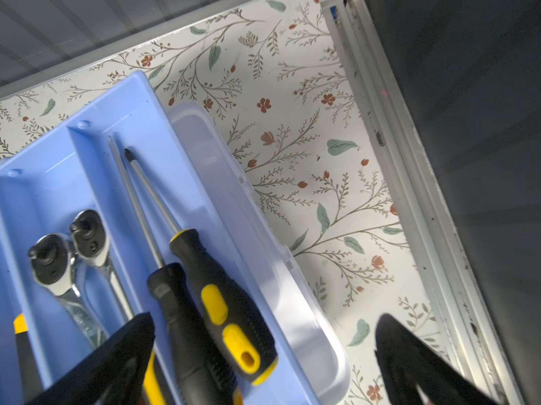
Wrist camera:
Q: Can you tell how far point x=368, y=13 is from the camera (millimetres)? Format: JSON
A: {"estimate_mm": 314}
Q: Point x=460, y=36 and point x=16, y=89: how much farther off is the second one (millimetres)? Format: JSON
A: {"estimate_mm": 138}
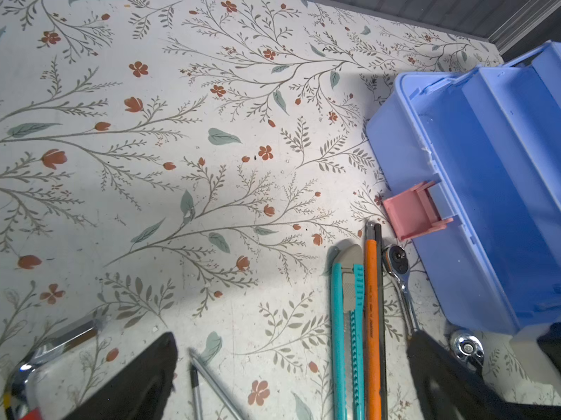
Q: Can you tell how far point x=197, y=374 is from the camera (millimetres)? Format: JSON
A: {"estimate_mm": 178}
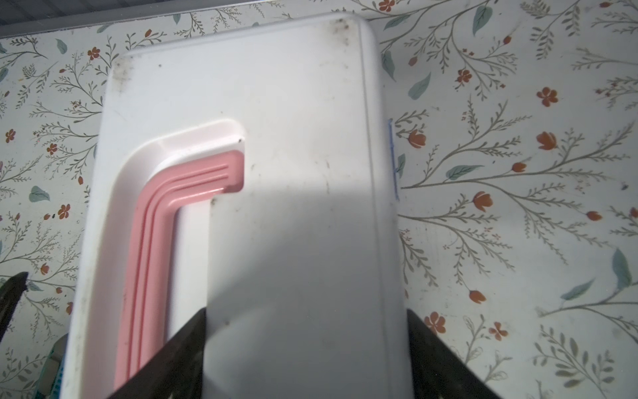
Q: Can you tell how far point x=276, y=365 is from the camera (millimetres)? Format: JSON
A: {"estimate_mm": 79}
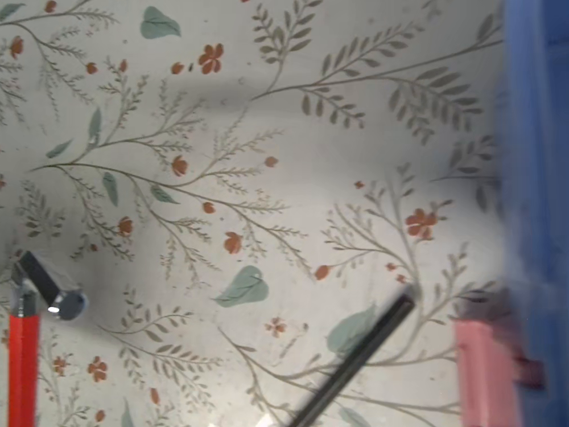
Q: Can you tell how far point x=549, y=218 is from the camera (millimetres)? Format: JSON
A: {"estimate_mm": 109}
